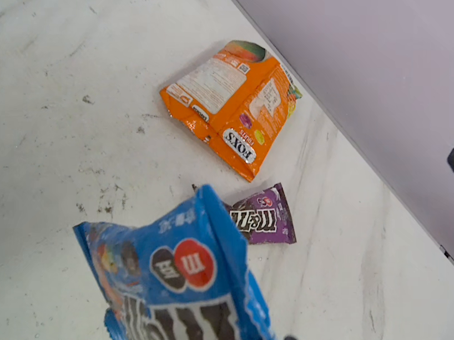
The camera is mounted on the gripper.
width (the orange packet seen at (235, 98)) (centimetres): 11.5
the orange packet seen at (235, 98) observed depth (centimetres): 42.2
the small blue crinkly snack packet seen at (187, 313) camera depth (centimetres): 10.4
